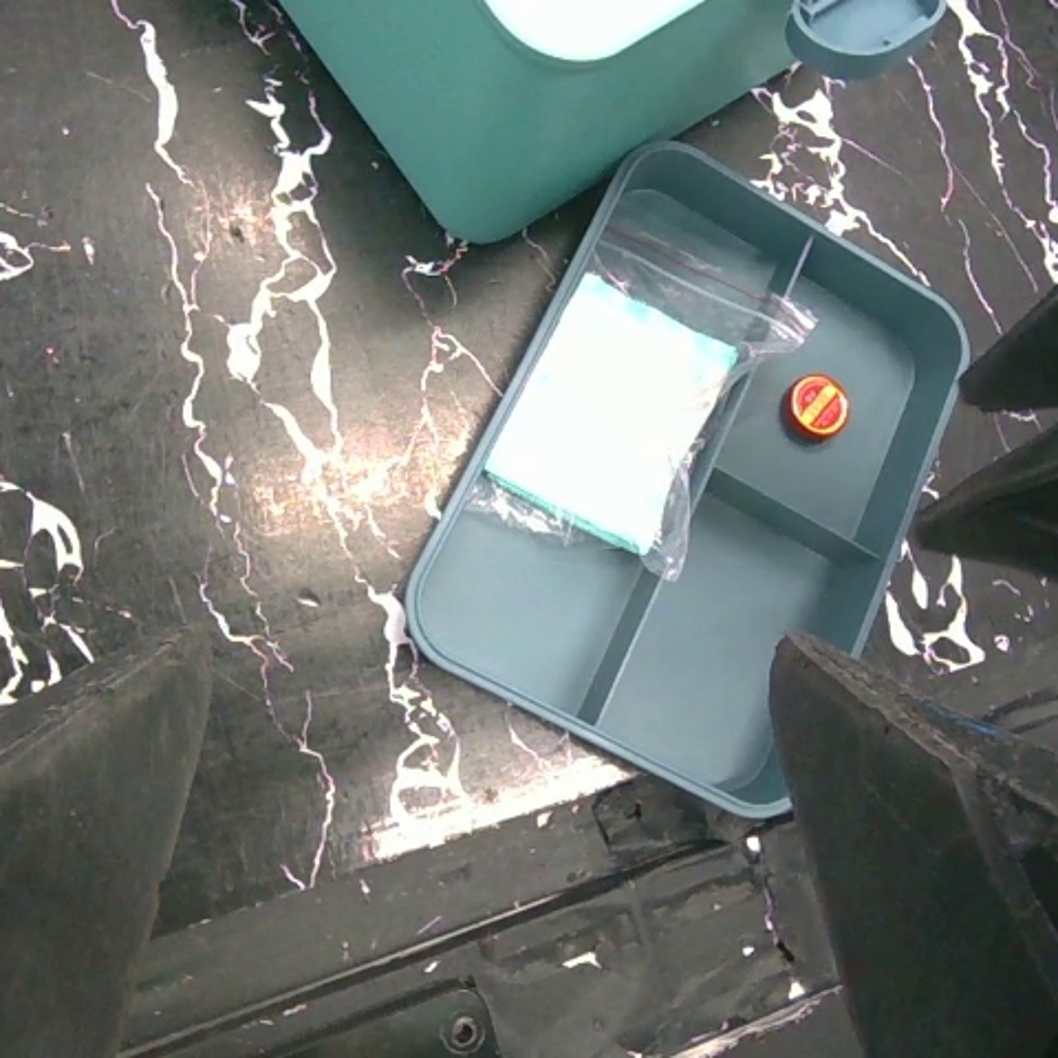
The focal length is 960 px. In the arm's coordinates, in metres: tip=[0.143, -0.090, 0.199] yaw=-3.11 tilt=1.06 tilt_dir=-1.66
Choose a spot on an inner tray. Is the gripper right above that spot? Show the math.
Inner tray: at (624, 651)
Going straight down, the gripper lands at: (371, 676)
Offset right in the picture ≈ 0.088 m
Offset up in the picture ≈ 0.009 m
Picture right, in the arm's axes = (cos(yaw), sin(yaw)) = (cos(-3.11), sin(-3.11)) = (-1.000, -0.032)
Picture up, in the arm's axes = (-sin(yaw), cos(yaw)) = (0.032, -1.000)
Move = offset right × picture right + offset up × picture up = 0.088 × (-1.000, -0.032) + 0.009 × (0.032, -1.000) = (-0.088, -0.012) m
Target = tip + move = (0.143, -0.090) + (-0.088, -0.012) = (0.055, -0.102) m
Distance to move = √((-0.088)² + (-0.012)²) = 0.089 m
Lined up (within 0.02 m)? 0.089 ≥ 0.02, so no
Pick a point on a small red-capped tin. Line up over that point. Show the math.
Small red-capped tin: at (812, 402)
Going straight down, the gripper lands at: (371, 676)
Offset right in the picture ≈ 0.167 m
Offset up in the picture ≈ 0.108 m
Picture right, in the arm's axes = (cos(yaw), sin(yaw)) = (cos(-3.11), sin(-3.11)) = (-1.000, -0.032)
Picture up, in the arm's axes = (-sin(yaw), cos(yaw)) = (0.032, -1.000)
Move = offset right × picture right + offset up × picture up = 0.167 × (-1.000, -0.032) + 0.108 × (0.032, -1.000) = (-0.164, -0.113) m
Target = tip + move = (0.143, -0.090) + (-0.164, -0.113) = (-0.021, -0.203) m
Distance to move = √((-0.164)² + (-0.113)²) = 0.199 m
Lined up before the move (within 0.02 m)? 0.199 ≥ 0.02, so no
